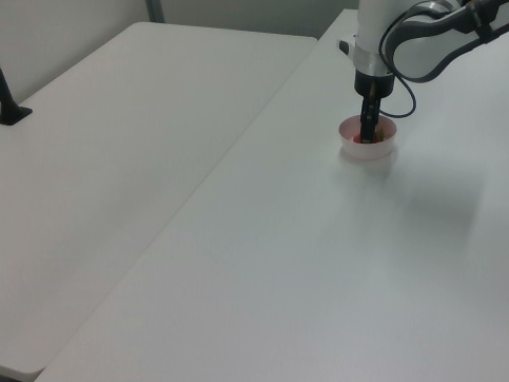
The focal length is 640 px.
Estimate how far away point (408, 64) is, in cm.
100.4
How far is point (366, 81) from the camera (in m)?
1.17
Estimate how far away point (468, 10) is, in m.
0.94
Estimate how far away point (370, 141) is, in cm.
125.9
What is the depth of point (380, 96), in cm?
118.9
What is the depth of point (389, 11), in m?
1.06
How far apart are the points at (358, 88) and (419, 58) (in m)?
0.22
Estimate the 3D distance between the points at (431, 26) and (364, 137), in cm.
30.2
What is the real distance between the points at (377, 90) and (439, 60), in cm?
20.1
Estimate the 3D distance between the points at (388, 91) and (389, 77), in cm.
3.1
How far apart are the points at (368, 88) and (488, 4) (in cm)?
30.3
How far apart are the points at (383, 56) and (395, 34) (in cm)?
11.4
